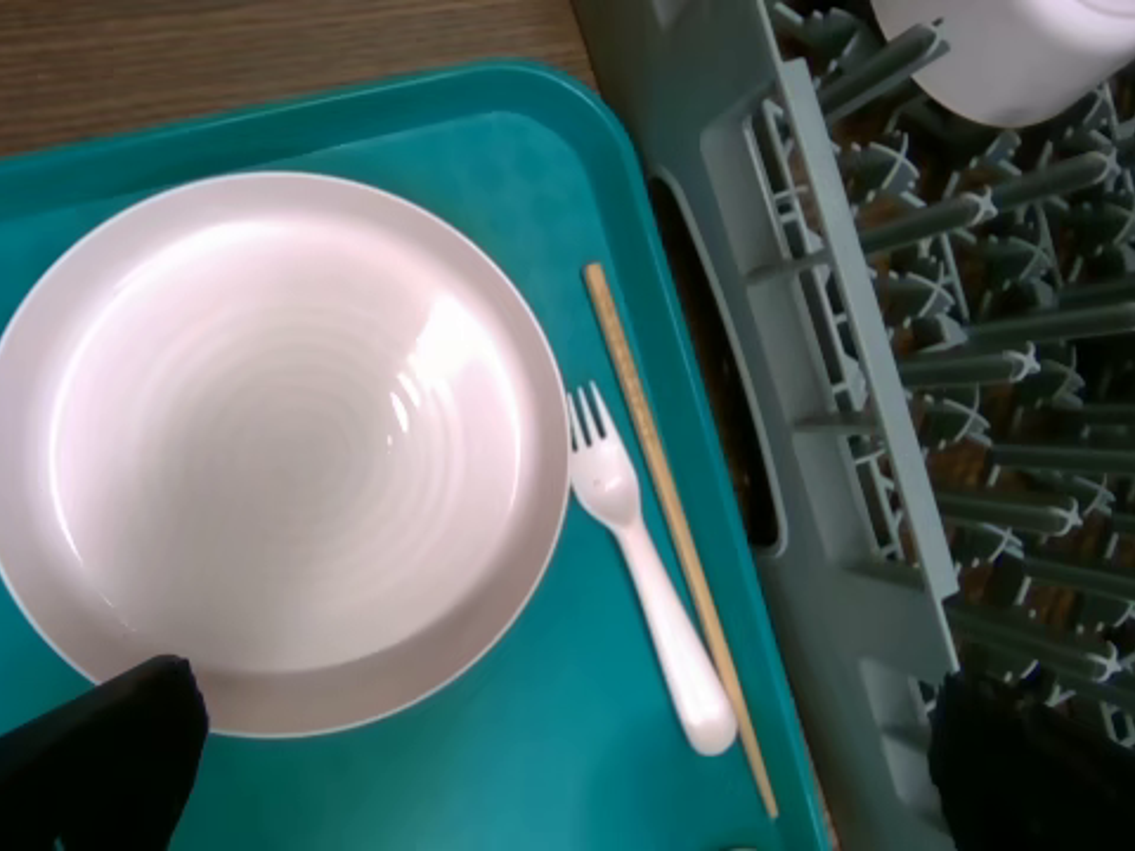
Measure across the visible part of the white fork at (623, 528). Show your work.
True size ≈ 15.5 cm
Opposite edges: (569, 394), (715, 753)
Apparent size = sqrt((715 - 569)^2 + (753 - 394)^2) = 388 px
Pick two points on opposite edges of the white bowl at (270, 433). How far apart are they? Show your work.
True size ≈ 18.5 cm
Opposite edges: (3, 340), (548, 562)
Apparent size = sqrt((548 - 3)^2 + (562 - 340)^2) = 588 px
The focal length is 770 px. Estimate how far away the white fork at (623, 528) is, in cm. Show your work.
Distance from the camera = focal length * true size / apparent size = 770 * 15.5 / 388 = 30.8 cm
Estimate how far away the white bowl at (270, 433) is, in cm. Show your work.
Distance from the camera = focal length * true size / apparent size = 770 * 18.5 / 588 = 24.2 cm
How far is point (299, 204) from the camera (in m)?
0.256
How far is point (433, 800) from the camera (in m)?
0.286
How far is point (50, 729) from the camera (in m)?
0.072
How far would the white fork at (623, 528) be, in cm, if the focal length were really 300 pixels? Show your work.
Distance from the camera = focal length * true size / apparent size = 300 * 15.5 / 388 = 12.0 cm
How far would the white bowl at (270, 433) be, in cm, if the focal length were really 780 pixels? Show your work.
Distance from the camera = focal length * true size / apparent size = 780 * 18.5 / 588 = 24.5 cm
